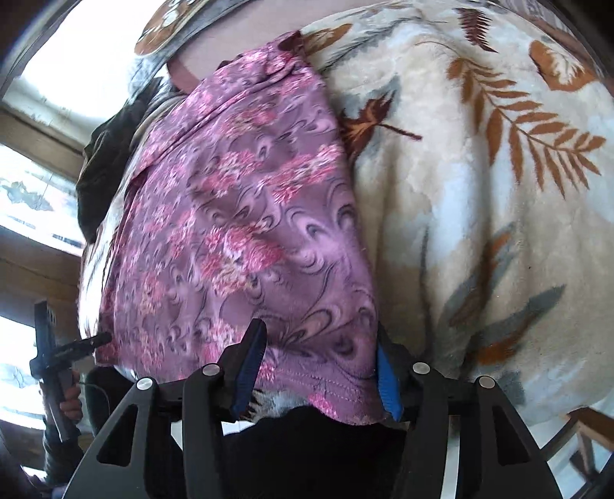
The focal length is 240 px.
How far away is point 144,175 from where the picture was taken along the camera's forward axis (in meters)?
0.355

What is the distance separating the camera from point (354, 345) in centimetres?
10.2

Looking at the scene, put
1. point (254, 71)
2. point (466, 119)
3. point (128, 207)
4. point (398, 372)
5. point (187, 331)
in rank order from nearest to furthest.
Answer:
point (398, 372), point (466, 119), point (187, 331), point (254, 71), point (128, 207)

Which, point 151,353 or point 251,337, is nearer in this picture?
point 251,337

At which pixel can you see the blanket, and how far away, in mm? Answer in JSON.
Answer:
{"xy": [479, 191], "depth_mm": 95}

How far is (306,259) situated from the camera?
13.3 cm

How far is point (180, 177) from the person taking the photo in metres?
0.259

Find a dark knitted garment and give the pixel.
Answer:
(103, 164)

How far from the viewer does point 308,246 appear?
13.5 centimetres

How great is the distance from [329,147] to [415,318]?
12.6 centimetres

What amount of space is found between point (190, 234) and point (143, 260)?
11.7cm

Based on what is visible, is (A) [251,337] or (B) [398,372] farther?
(A) [251,337]

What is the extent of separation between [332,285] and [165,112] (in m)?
0.710

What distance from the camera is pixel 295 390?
113 mm

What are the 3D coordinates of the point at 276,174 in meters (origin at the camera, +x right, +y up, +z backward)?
(-0.026, 0.068, -0.172)

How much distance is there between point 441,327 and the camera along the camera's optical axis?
0.321ft

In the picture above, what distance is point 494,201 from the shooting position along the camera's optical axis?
9.2 cm

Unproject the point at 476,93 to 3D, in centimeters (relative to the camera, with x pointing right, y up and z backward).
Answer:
(11.5, 11.7, -9.9)

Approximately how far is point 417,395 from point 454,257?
6.6 cm
